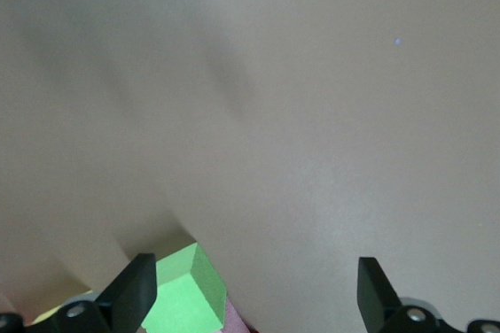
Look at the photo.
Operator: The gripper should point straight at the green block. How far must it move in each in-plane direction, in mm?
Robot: Just 68 mm left and 89 mm down.
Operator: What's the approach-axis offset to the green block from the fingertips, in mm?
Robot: Still 114 mm.
